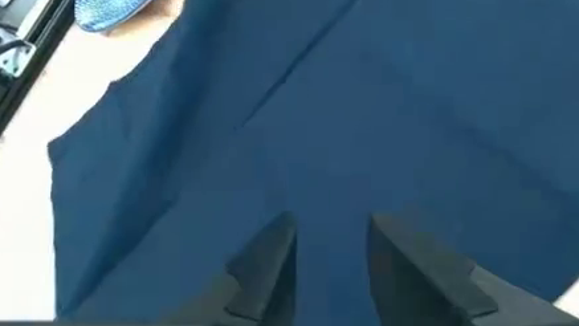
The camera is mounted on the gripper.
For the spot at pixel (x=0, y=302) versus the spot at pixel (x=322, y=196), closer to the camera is the spot at pixel (x=322, y=196).
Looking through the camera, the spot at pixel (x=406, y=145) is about 24.8 cm away.
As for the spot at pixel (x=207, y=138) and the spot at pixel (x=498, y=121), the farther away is the spot at pixel (x=207, y=138).
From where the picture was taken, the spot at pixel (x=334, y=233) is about 25.1 cm away.
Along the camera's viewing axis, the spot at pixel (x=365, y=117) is 26.8 cm out.
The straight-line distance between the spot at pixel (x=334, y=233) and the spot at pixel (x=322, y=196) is 2.5 cm.
